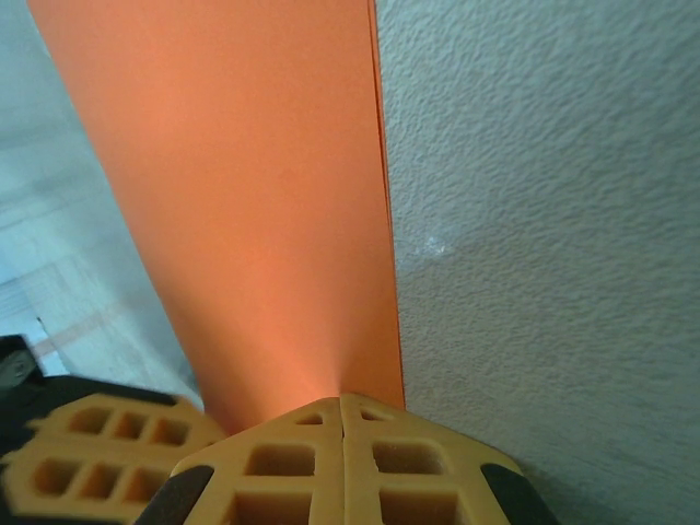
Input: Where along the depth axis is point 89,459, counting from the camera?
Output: 11.8 centimetres
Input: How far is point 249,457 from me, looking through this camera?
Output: 6.7 centimetres
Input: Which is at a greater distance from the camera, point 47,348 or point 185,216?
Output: point 47,348
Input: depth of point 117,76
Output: 9.5 centimetres
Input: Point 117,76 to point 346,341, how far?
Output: 7.7 centimetres
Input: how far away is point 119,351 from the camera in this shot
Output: 26.3 centimetres
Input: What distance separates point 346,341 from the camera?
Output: 8.0 centimetres
